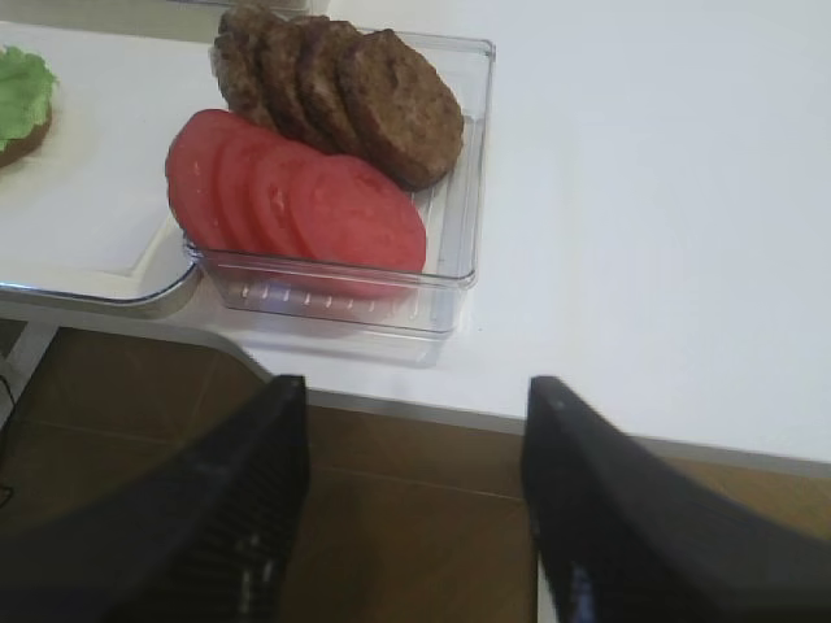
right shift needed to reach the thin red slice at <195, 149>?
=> No
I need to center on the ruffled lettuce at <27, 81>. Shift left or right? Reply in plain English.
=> With the gripper as reference, the ruffled lettuce at <27, 81> sits to the left.
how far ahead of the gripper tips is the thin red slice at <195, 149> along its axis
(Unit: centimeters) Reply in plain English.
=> In the pointing direction, the distance still to close between the jaws and the thin red slice at <195, 149> is 19.0cm.
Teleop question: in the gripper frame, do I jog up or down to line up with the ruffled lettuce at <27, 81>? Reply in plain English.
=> For pointing at the ruffled lettuce at <27, 81>, the required vertical shift in the gripper's frame is up.
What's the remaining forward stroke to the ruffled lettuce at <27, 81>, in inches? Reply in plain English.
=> In the gripper's forward direction, the gap from the tips to the ruffled lettuce at <27, 81> measures 11.9in.
